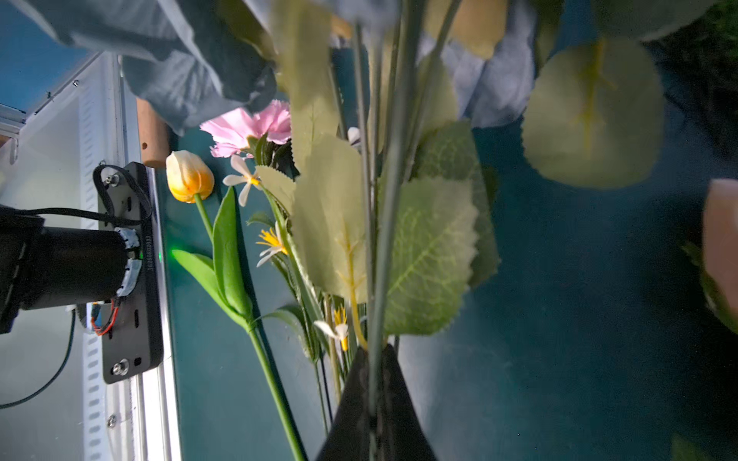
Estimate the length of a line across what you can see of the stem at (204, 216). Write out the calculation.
True size ~ 4.1 cm
Endpoints: (196, 193), (213, 239)
Size in the image = sqrt((213 - 196)**2 + (239 - 193)**2) = 49 px
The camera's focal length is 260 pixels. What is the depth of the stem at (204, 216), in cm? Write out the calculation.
Depth = focal length * true size / size in the image = 260 * 4.1 / 49 = 21.8 cm
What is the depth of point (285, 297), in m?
0.195
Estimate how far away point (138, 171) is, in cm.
26.7
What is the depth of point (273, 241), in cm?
19.4
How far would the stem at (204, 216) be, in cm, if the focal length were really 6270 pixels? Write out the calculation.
Depth = focal length * true size / size in the image = 6270 * 4.1 / 49 = 524.6 cm
